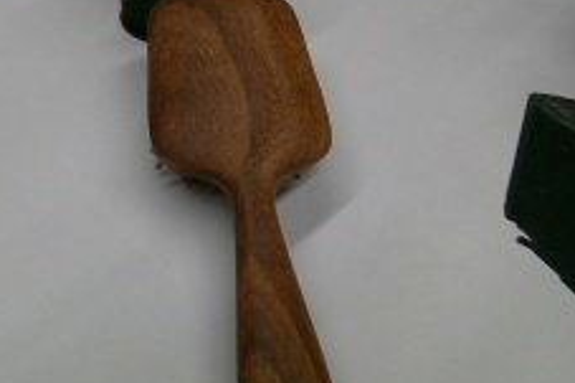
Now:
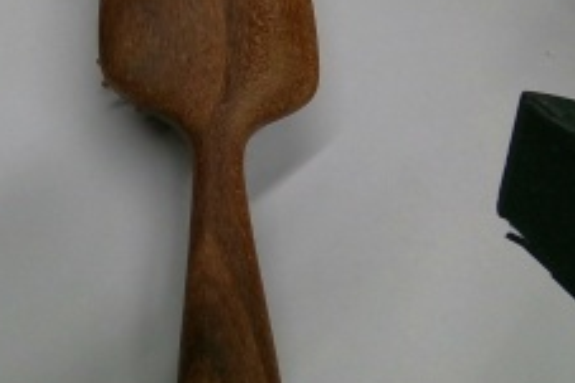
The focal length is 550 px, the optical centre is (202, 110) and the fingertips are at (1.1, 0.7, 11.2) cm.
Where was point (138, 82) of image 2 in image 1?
[181, 152]
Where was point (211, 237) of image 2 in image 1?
[253, 258]
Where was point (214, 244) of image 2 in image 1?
[255, 264]
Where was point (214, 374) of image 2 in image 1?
[265, 363]
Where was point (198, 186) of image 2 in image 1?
[239, 223]
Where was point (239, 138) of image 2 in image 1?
[267, 182]
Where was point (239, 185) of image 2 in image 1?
[272, 217]
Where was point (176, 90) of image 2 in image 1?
[211, 152]
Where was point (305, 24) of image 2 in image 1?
[313, 95]
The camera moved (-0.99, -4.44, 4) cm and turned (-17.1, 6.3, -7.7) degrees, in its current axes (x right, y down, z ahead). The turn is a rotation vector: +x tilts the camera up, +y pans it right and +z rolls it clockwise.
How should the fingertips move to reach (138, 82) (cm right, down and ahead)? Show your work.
Same point in image 1: (181, 152)
Lens distortion: small
With the camera's turn undone = (181, 152) rotated by (17.1, -6.3, 7.7) degrees = (124, -22)
Disparity in y = -22 - 82 = -104 px
Pixels from centre = -22 - 110 = -132 px
Depth = (focal length × move down - pixels from centre × move ahead) / disparity = (550 × (-4.44) - (-132) × 4) / (-104) = (-2442 - (-528)) / (-104) = -1914 / (-104) = 18.4 cm
Right of the camera = (x - centre x) × depth / focal length = (138 - 202) × 18.4 / 550 = -2.1 cm
Down from the camera = (y - centre y) × depth / focal length = (82 - 110) × 18.4 / 550 = -0.9 cm
Offset = (right, down, depth) - fingertips = (-2.1, -0.9, 18.4) - (1.1, 0.7, 11.2) = (-3.2, -1.6, 7.2) cm
Between the fingers? no
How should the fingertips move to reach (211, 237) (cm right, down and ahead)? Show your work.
Same point in image 1: (253, 258)
Lens distortion: small
With the camera's turn undone = (253, 258) rotated by (17.1, -6.3, 7.7) degrees = (183, 92)
Disparity in y = 92 - 237 = -145 px
Pixels from centre = 92 - 110 = -18 px
Depth = (focal length × move down - pixels from centre × move ahead) / disparity = (550 × (-4.44) - (-18) × 4) / (-145) = (-2442 - (-72)) / (-145) = -2370 / (-145) = 16.3 cm
Right of the camera = (x - centre x) × depth / focal length = (211 - 202) × 16.3 / 550 = 0.3 cm
Down from the camera = (y - centre y) × depth / focal length = (237 - 110) × 16.3 / 550 = 3.8 cm
Offset = (right, down, depth) - fingertips = (0.3, 3.8, 16.3) - (1.1, 0.7, 11.2) = (-0.8, 3.1, 5.1) cm
Between the fingers? no
